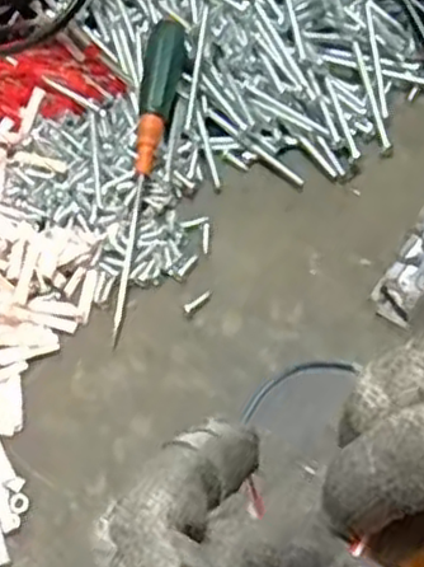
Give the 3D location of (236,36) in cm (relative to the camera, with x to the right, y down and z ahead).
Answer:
(1.1, -11.3, 37.8)

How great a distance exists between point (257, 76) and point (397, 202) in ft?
0.279

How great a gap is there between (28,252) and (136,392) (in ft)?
0.247

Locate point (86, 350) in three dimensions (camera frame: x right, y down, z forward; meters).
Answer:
(-0.050, 0.027, 0.330)

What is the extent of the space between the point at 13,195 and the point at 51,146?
30 millimetres

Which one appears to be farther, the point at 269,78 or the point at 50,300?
the point at 269,78

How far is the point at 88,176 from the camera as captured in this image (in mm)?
362

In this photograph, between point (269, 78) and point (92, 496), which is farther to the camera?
point (269, 78)

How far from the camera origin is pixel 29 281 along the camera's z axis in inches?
13.30

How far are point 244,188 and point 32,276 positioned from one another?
0.101 m

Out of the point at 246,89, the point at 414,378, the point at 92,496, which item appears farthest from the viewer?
the point at 246,89

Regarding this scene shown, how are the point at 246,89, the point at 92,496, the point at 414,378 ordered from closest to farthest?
the point at 414,378, the point at 92,496, the point at 246,89

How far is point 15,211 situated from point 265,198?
0.356 ft

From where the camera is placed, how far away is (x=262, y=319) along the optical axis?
0.335 metres

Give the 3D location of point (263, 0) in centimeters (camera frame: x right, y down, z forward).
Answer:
(2.4, -13.2, 38.6)

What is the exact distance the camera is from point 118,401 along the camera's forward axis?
1.052 ft

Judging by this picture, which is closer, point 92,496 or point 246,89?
point 92,496

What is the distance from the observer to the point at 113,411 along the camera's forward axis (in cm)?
31.8

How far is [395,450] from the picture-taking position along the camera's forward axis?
19.1 centimetres

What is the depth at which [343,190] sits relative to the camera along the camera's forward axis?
1.185ft

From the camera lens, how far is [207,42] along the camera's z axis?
0.371 metres

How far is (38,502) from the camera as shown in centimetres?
30.0
